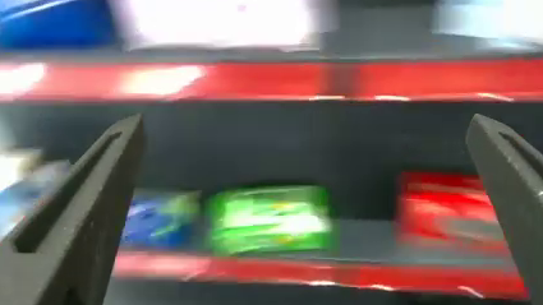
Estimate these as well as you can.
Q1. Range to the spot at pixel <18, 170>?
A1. ~0.740 m

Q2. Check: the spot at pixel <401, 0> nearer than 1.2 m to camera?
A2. yes

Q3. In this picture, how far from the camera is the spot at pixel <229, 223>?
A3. ~0.697 m

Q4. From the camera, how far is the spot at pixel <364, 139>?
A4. ~0.862 m

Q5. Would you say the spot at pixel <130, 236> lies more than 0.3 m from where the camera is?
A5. yes

